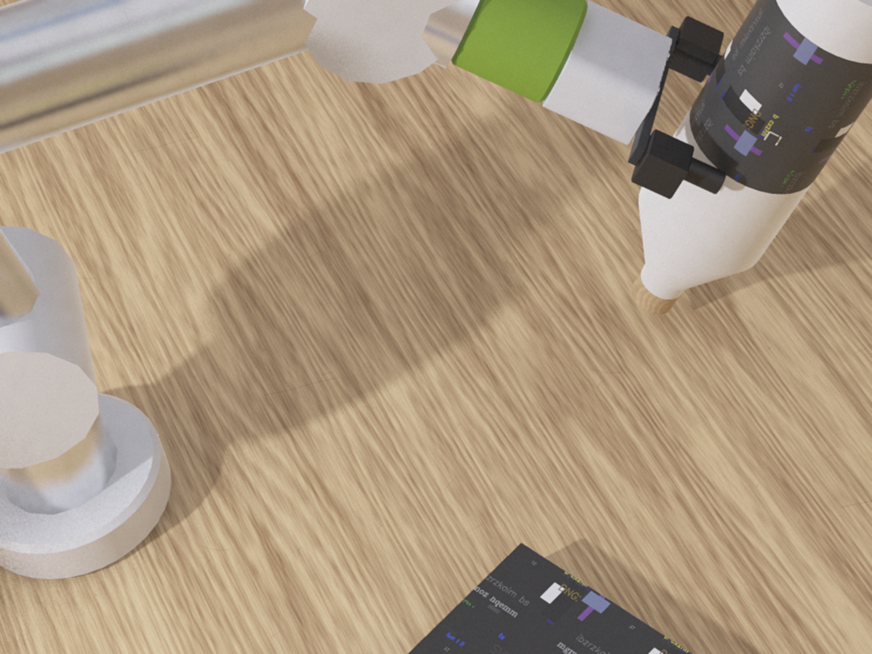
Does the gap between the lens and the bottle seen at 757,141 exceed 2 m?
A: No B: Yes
A
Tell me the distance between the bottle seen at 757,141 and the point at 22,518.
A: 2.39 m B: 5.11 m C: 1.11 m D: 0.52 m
D
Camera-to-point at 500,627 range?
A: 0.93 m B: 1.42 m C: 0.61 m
B
